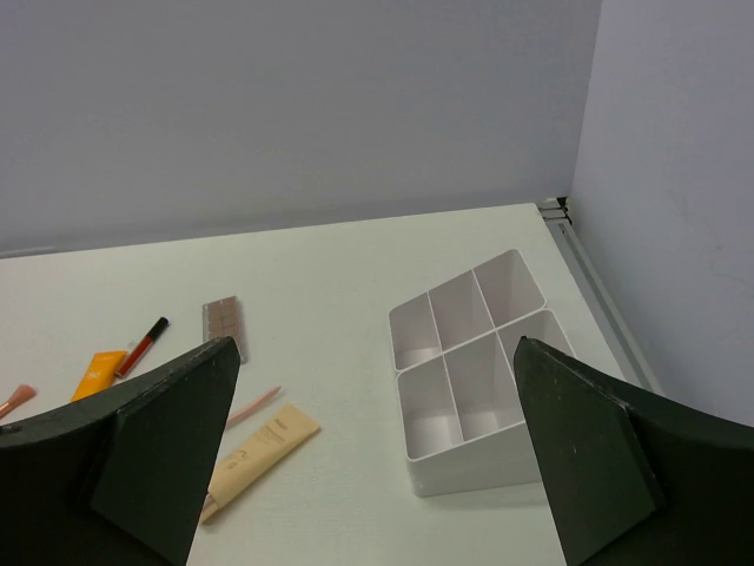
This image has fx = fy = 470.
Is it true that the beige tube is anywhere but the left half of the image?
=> no
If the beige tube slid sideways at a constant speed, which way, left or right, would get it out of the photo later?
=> right
